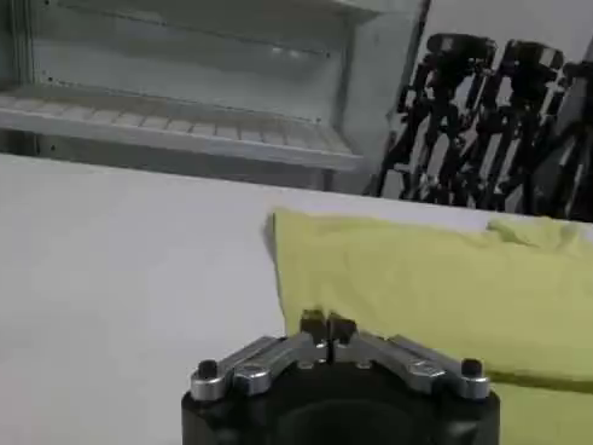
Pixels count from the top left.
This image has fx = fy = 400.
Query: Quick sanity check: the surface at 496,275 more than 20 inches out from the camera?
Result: no
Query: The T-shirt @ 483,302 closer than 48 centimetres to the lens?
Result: yes
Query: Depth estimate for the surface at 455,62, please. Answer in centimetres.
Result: 103.9 centimetres
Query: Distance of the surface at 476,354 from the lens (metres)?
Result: 0.267 metres
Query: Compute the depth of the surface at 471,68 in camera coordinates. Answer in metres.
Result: 0.998 metres
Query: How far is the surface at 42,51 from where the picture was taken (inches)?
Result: 43.6 inches
